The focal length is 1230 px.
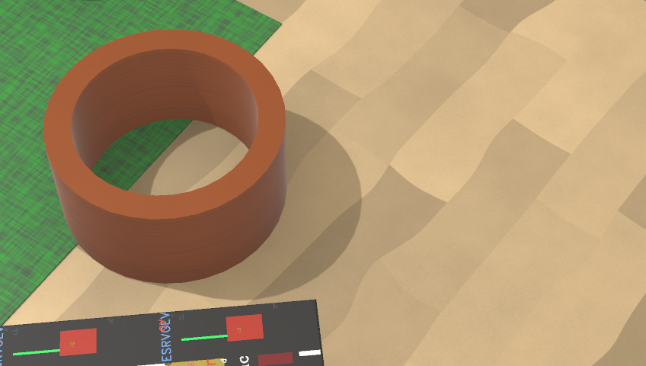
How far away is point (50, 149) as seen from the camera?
1.613ft

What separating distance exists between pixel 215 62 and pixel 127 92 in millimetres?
44

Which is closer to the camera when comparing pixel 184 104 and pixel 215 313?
pixel 215 313

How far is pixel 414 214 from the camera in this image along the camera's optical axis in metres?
0.535

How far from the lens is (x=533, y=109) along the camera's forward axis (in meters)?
0.570

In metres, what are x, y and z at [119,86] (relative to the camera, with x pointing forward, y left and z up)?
(0.532, 0.088, 0.042)

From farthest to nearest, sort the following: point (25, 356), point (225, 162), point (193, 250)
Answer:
point (225, 162), point (193, 250), point (25, 356)

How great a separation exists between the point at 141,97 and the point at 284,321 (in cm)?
15.4

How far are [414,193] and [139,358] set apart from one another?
16.5 centimetres

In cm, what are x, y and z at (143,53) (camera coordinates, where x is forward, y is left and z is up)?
(52.3, 7.6, 5.5)

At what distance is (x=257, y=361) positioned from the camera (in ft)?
1.401

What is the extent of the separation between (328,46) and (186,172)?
0.322ft

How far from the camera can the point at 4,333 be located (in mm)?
432

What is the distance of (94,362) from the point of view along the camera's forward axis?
0.426m

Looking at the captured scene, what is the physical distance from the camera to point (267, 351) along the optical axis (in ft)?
1.409

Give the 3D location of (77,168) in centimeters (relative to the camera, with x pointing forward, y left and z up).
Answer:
(48.6, 9.7, 0.6)

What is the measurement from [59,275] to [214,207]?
83 millimetres

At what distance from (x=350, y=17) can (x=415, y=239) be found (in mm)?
131

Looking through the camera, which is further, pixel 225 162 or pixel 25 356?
pixel 225 162

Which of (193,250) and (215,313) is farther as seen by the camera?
(193,250)

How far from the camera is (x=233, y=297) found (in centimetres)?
51.0

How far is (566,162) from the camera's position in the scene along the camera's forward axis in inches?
21.76

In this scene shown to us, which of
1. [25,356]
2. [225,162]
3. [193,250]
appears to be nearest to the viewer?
[25,356]
